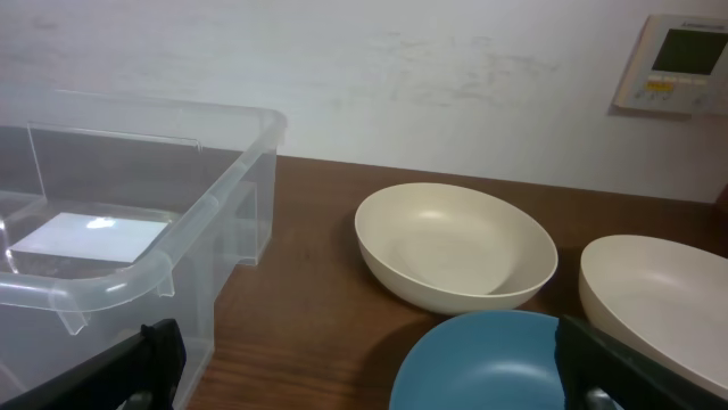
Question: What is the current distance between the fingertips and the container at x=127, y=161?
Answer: 42.0 cm

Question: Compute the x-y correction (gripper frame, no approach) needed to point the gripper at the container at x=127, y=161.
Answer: 26.4 cm to the left, then 5.7 cm down

